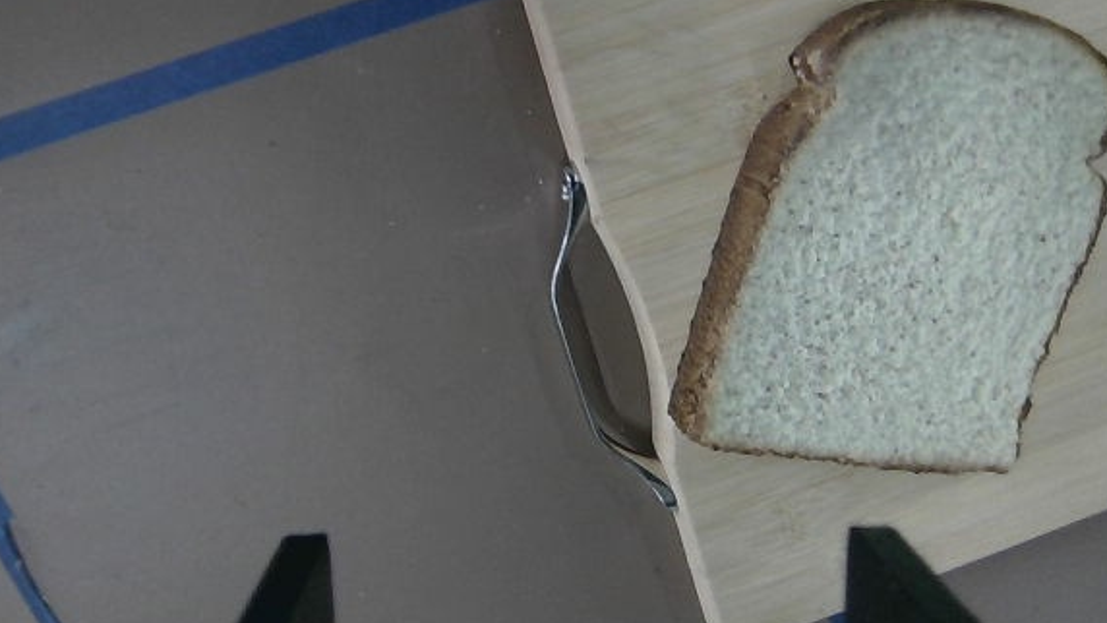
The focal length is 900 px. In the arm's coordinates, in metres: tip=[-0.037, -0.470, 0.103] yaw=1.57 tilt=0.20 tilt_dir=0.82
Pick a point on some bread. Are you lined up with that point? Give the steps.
Bread: pixel (920, 200)
Where the gripper would land: (502, 338)
Gap right in the image ≈ 0.111 m
Gap up in the image ≈ 0.041 m
Image right, in the arm's axes = (cos(yaw), sin(yaw)) = (cos(1.57), sin(1.57)) = (0.001, 1.000)
Image up, in the arm's axes = (-sin(yaw), cos(yaw)) = (-1.000, 0.001)
Move = gap right × image right + gap up × image up = 0.111 × (0.001, 1.000) + 0.041 × (-1.000, 0.001) = (-0.041, 0.111) m
Target = tip + move = (-0.037, -0.470) + (-0.041, 0.111) = (-0.078, -0.359) m
Distance to move = √((-0.041)² + 0.111²) = 0.118 m
Lined up (within 0.02 m)? 0.118 ≥ 0.02, so no
